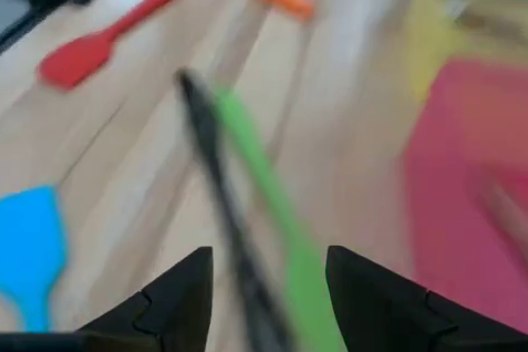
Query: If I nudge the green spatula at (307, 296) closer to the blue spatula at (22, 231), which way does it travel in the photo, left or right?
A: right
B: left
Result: B
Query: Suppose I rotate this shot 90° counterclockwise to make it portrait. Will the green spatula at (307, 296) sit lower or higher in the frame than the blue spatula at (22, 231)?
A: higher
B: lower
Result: A
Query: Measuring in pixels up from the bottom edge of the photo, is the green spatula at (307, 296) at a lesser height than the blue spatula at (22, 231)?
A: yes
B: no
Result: A
